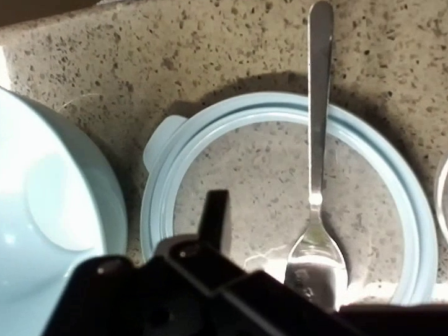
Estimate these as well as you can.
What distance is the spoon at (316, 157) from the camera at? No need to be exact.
27 cm.
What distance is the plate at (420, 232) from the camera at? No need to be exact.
25 cm.
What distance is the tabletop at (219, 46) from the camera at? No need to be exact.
28 cm.
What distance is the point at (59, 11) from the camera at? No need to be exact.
72 cm.
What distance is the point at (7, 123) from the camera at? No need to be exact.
30 cm.
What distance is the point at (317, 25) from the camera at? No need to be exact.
25 cm.
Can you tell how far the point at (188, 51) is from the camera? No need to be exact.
29 cm.
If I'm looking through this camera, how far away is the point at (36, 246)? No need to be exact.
35 cm.
